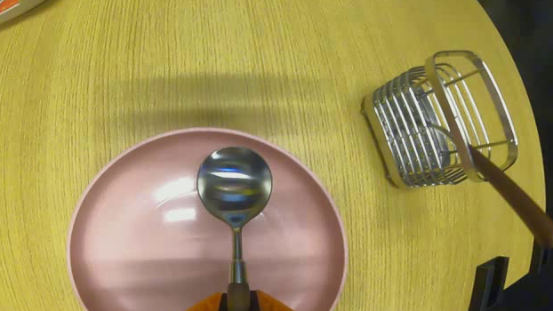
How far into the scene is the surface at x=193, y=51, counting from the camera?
23.0 centimeters
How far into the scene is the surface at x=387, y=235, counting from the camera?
23.5 centimeters
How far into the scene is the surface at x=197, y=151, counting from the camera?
19.4 centimeters
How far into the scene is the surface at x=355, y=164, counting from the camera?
24.0 centimeters
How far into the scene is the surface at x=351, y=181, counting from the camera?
23.7 centimeters
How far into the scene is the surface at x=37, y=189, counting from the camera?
18.0 centimeters
